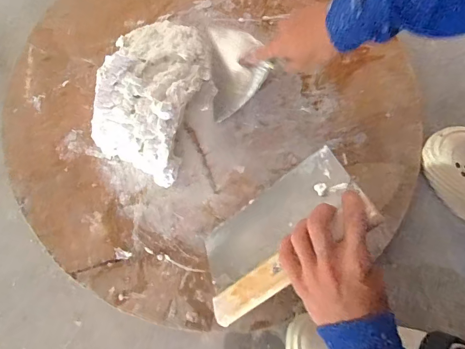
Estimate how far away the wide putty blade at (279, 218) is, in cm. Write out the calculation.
Edge pixels: (212, 306), (368, 198)
Real span ~ 21.0 cm
Span in pixels = sqrt((368 - 212)**2 + (306 - 198)**2) = 190 px
Focal length ~ 360 px
Depth = focal length * real span / span in pixels = 360 * 21.0 / 190 = 39.8 cm
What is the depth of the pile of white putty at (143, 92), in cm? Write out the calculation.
Edge pixels: (173, 21), (125, 163)
Real span ~ 20.8 cm
Span in pixels = sqrt((173 - 125)**2 + (163 - 21)**2) = 150 px
Depth = focal length * real span / span in pixels = 360 * 20.8 / 150 = 49.9 cm
